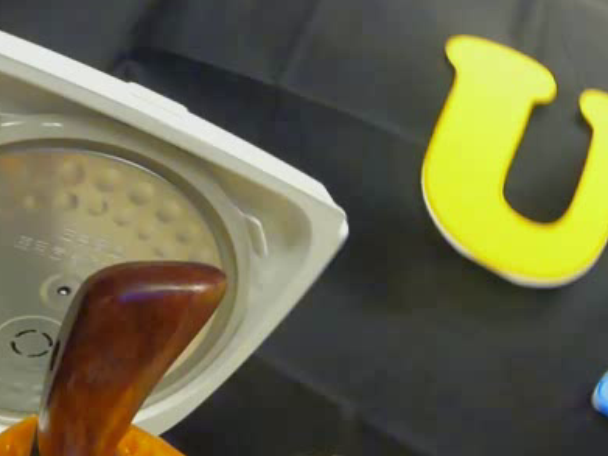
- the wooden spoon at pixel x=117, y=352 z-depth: 7.9 centimetres
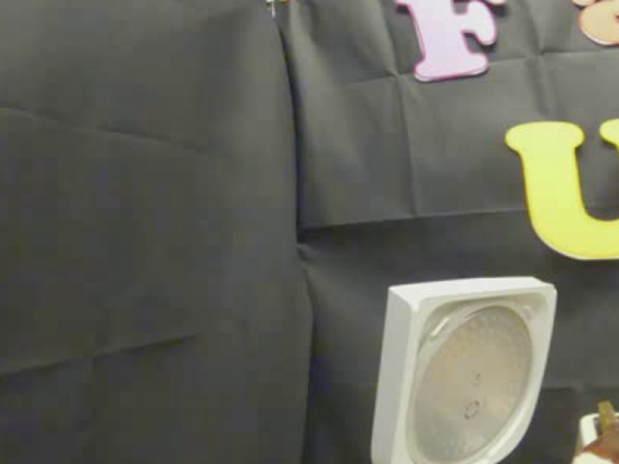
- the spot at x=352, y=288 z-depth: 121.1 centimetres
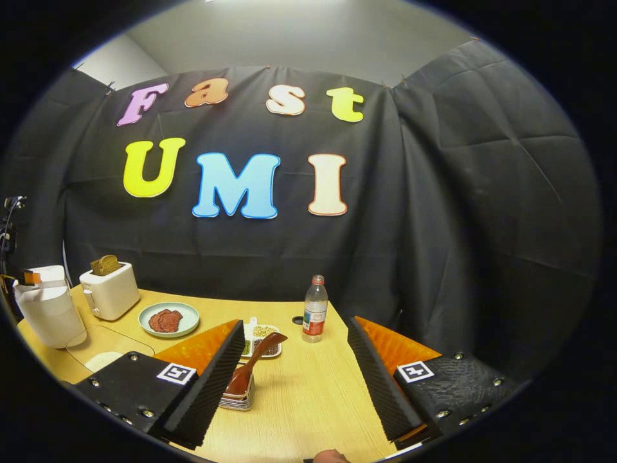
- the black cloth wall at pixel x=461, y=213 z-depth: 54.4 centimetres
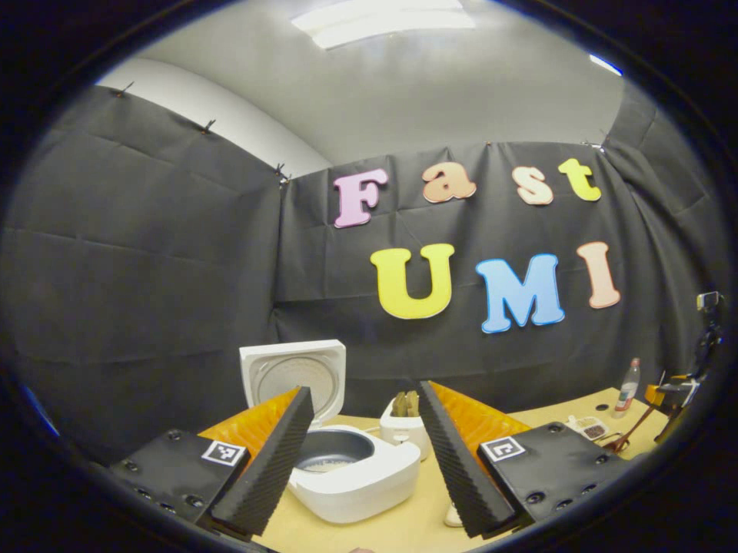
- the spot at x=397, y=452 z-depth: 35.5 centimetres
